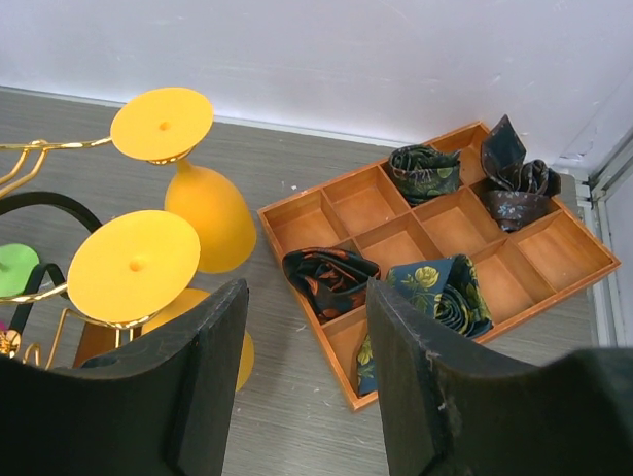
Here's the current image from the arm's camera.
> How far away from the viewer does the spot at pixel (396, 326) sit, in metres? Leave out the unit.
0.099
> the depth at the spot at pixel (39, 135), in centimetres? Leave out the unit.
65.9
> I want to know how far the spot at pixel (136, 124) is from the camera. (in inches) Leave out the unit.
11.6
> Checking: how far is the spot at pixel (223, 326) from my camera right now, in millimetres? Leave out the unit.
111
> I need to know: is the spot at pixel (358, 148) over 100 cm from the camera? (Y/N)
N
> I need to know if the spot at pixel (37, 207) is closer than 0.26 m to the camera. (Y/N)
N
